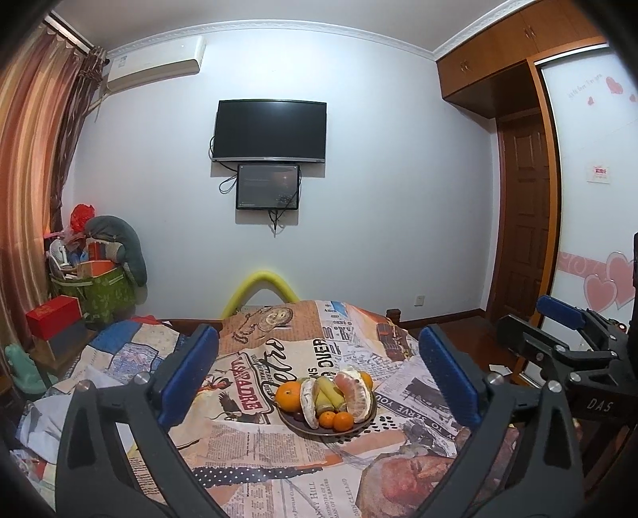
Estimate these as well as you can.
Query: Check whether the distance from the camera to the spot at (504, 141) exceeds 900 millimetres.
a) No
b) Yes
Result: b
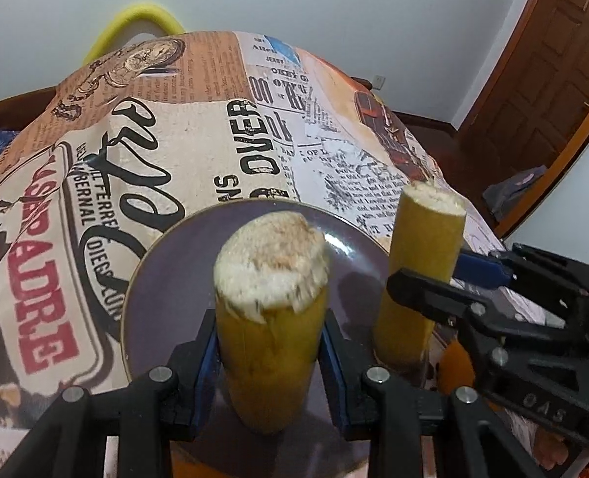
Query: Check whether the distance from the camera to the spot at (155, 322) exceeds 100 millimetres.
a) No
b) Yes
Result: b
